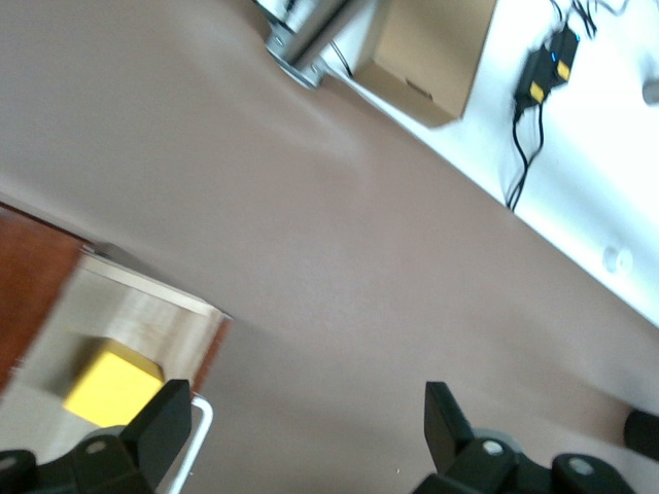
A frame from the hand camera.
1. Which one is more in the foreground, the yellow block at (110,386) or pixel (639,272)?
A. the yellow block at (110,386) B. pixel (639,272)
A
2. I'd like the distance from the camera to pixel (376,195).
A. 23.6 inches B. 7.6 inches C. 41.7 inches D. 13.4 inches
A
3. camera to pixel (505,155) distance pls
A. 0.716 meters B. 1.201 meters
A
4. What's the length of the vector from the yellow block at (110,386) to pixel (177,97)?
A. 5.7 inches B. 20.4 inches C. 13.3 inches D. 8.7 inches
C
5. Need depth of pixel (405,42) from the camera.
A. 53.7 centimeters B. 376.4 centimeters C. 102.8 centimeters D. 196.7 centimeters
A
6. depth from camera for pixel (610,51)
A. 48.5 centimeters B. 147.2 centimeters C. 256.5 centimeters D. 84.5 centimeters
D
